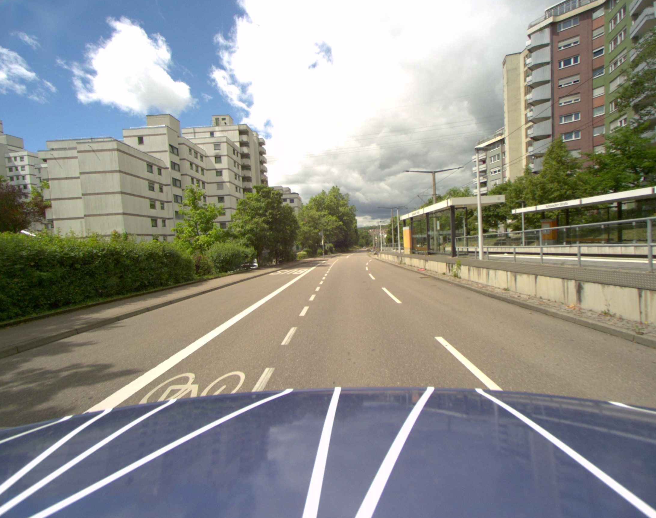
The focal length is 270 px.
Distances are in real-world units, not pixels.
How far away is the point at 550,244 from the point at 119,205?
4747 cm

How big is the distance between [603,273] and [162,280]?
566 inches

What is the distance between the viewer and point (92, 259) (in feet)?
28.5

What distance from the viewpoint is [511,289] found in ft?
25.6

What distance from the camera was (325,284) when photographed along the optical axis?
42.8 feet

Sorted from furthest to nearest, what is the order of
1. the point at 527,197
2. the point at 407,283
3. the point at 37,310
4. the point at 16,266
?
the point at 527,197, the point at 407,283, the point at 37,310, the point at 16,266

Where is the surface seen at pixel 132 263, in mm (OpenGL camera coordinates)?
(-6993, -143, -10196)

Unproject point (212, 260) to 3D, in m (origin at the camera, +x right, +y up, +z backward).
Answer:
(-7.57, -0.05, -18.54)

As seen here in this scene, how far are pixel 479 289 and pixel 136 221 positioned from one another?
144 ft

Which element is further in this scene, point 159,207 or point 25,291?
point 159,207

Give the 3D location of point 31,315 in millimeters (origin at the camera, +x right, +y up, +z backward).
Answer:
(-7454, -1410, -7297)

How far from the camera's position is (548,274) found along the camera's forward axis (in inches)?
247

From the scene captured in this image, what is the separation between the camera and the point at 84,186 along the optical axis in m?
36.8

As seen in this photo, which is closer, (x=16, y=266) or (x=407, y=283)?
(x=16, y=266)

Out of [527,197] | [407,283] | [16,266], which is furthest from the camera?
[527,197]

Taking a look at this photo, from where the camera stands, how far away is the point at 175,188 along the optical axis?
46.8 m

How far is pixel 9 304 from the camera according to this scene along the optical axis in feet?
22.2

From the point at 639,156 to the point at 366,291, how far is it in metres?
35.8

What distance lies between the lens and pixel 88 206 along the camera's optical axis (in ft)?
122

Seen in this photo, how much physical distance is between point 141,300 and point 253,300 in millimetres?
4029

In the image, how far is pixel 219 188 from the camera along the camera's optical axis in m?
58.3

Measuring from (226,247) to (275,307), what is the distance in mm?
12808
